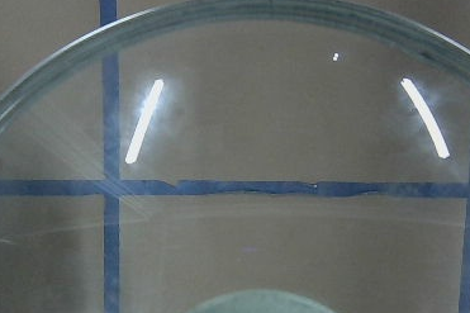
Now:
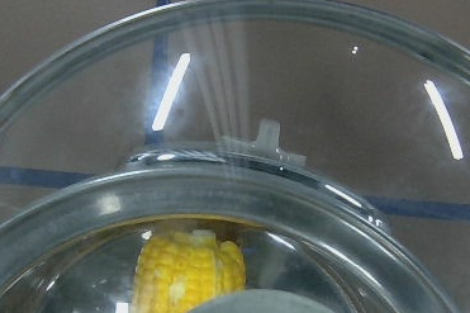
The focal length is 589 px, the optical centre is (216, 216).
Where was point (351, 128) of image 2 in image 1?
out of view
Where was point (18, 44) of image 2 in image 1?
out of view
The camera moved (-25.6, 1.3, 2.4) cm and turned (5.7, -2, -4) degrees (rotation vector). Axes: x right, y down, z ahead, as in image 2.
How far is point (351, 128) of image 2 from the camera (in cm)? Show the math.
In image 1: out of view, so can't triangulate
Depth by eye ≈ 34.6 cm
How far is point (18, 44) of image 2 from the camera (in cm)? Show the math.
In image 1: out of view, so can't triangulate
Depth by eye ≈ 34.2 cm
